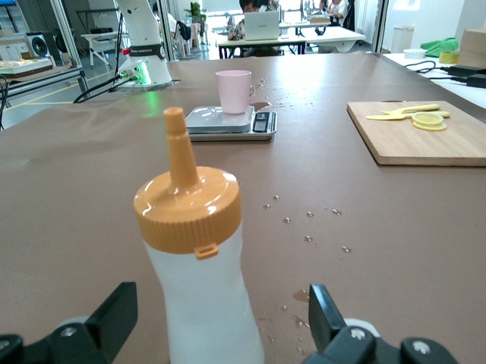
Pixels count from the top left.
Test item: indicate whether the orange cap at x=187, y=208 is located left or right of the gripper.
I'd say left.
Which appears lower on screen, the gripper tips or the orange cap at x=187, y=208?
In the frame, the gripper tips appear lower than the orange cap at x=187, y=208.
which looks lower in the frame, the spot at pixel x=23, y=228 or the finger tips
The finger tips are lower in the frame.
